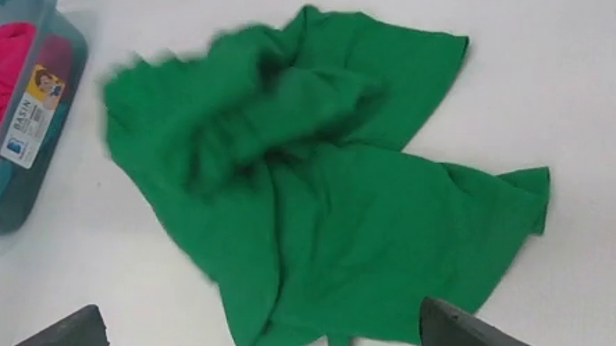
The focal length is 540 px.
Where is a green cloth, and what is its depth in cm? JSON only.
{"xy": [262, 143], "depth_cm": 42.7}
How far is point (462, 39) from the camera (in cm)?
40.3
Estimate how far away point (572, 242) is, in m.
0.328
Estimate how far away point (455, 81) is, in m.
0.403
